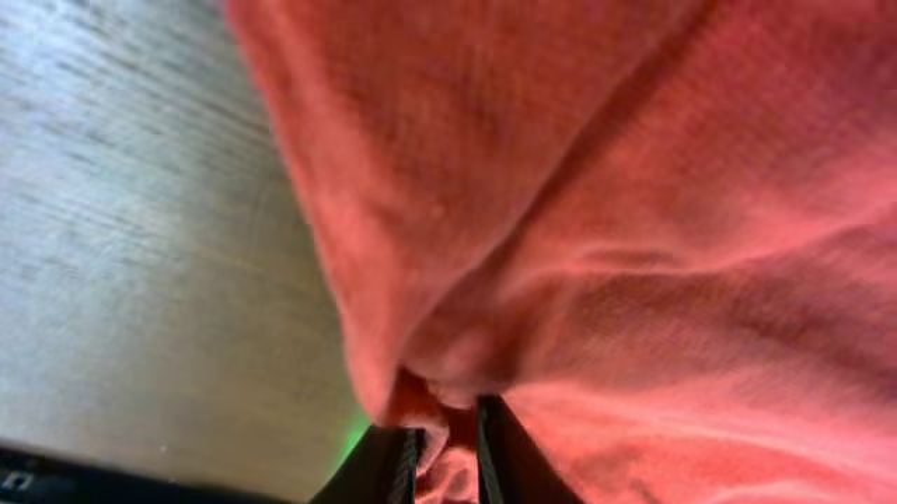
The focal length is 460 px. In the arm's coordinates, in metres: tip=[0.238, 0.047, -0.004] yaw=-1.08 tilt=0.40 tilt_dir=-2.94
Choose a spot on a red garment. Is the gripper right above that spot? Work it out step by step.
Red garment: at (593, 170)
Spot straight below the gripper: (445, 413)
Error right in the image ≈ 0.017 m
Error up in the image ≈ 0.059 m
Image right, in the arm's axes = (cos(yaw), sin(yaw)) = (cos(-1.08), sin(-1.08)) = (0.471, -0.882)
Image up, in the arm's axes = (-sin(yaw), cos(yaw)) = (0.882, 0.471)
Move = error right · image right + error up · image up = 0.017 · (0.471, -0.882) + 0.059 · (0.882, 0.471) = (0.060, 0.013) m
Target = tip + move = (0.238, 0.047) + (0.060, 0.013) = (0.298, 0.060) m
Length of the move = √(0.060² + 0.013²) = 0.061 m
Lined up (within 0.02 m)? 0.061 ≥ 0.02, so no
